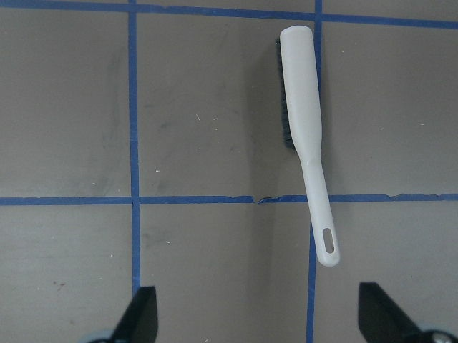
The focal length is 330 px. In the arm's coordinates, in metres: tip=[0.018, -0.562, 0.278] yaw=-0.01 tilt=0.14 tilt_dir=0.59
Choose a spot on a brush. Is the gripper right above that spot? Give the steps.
Brush: at (301, 116)
Where the gripper would land: (216, 211)
Gap right in the image ≈ 0.097 m
Gap up in the image ≈ 0.117 m
Image right, in the arm's axes = (cos(yaw), sin(yaw)) = (cos(-0.01), sin(-0.01)) = (1.000, -0.010)
Image up, in the arm's axes = (-sin(yaw), cos(yaw)) = (0.010, 1.000)
Move = gap right * image right + gap up * image up = 0.097 * (1.000, -0.010) + 0.117 * (0.010, 1.000) = (0.098, 0.116) m
New position = tip + move = (0.018, -0.562) + (0.098, 0.116) = (0.116, -0.446) m
Distance to move = sqrt(0.098^2 + 0.116^2) = 0.152 m
Lined up (within 0.02 m)? 0.152 >= 0.02, so no
